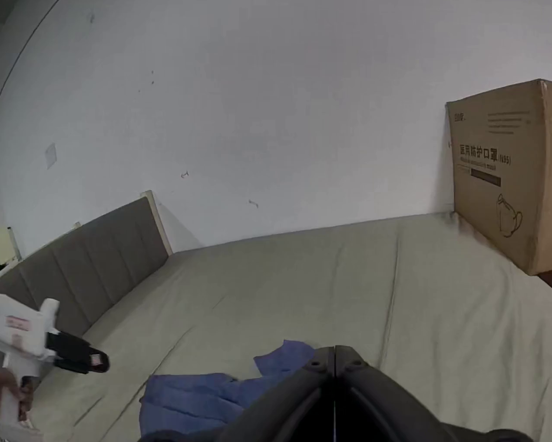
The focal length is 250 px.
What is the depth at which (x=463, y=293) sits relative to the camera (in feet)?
1.386

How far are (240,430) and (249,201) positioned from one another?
3.735 ft

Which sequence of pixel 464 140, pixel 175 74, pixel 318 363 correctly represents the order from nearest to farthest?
1. pixel 318 363
2. pixel 464 140
3. pixel 175 74

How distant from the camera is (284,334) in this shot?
48.9 cm

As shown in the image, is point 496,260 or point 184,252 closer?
point 496,260

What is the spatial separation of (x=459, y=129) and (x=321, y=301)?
84.1 cm

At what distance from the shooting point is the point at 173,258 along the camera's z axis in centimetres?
126.8

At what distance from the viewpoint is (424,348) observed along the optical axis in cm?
33.2

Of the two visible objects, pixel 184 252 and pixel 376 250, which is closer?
pixel 376 250

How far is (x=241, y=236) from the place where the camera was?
1245 millimetres

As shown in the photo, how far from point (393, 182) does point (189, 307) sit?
0.927 m

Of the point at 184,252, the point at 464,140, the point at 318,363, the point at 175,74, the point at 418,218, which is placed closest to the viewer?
the point at 318,363

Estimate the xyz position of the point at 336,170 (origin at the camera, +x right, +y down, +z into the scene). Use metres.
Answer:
(0.254, -0.222, 1.027)

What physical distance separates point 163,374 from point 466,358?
608 millimetres

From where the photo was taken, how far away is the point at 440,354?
306 millimetres

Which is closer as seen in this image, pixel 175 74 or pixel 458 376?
pixel 458 376

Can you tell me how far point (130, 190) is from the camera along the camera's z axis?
1354mm

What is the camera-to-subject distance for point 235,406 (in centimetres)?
33.9

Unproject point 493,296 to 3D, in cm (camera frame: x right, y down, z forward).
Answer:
(46.7, 15.8, 37.1)

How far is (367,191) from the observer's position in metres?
1.015

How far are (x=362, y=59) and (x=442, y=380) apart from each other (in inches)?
43.54

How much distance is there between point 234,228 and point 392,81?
99.3 cm

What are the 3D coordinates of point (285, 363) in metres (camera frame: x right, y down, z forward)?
(0.007, 0.262, 0.407)
